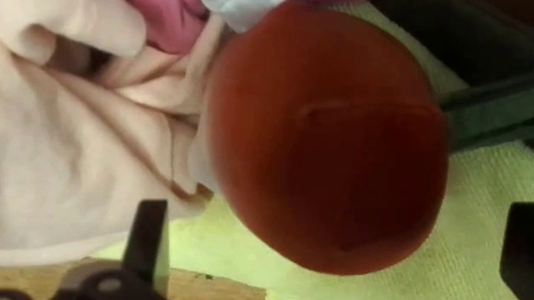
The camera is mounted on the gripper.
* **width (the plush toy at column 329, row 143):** 6.7 cm.
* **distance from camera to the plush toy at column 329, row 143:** 15.8 cm.
